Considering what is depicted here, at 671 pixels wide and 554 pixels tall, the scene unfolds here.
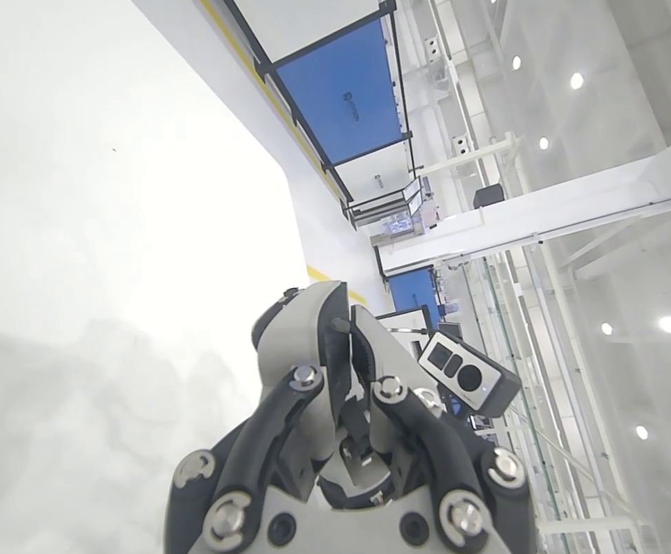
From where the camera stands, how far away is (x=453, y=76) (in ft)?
13.635

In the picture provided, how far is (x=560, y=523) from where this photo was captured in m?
3.692

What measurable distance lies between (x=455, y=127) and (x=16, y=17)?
4765 mm

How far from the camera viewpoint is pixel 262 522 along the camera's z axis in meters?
0.060

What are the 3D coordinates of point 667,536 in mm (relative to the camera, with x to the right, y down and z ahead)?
(3593, 2803, 3046)

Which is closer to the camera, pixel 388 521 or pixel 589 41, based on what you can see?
pixel 388 521

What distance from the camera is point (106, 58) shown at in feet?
1.039

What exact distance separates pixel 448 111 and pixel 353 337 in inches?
194.91

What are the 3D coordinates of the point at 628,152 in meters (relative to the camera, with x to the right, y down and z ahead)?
(2.700, -1.134, 2.813)

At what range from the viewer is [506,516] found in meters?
0.058

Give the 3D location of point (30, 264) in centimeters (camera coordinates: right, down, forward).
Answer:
(-20.2, -0.8, 21.5)

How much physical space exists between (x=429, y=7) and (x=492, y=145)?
6.409 feet

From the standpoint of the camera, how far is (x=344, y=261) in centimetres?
302.8

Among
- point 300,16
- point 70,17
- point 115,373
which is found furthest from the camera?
point 300,16

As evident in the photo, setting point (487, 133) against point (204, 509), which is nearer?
point (204, 509)

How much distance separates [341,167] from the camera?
297.5 centimetres

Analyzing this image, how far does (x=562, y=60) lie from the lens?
330.0cm

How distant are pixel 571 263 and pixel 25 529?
487.2 centimetres

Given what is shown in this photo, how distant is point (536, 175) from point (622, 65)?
1.327m

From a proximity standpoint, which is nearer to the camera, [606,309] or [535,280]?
[606,309]

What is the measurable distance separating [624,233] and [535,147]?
1.478 metres

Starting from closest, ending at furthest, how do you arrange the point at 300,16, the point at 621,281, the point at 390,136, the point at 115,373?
the point at 115,373 < the point at 300,16 < the point at 390,136 < the point at 621,281

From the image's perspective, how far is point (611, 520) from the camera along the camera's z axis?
11.197 feet
